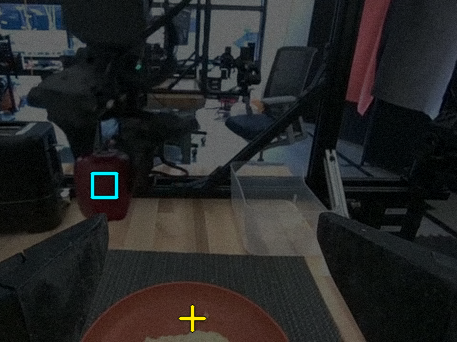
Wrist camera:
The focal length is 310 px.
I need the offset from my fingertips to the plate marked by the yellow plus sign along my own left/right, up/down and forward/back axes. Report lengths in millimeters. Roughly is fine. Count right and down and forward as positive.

-3, 208, 165

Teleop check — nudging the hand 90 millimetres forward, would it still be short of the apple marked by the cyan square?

yes

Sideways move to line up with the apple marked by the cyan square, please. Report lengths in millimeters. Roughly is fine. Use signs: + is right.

-98

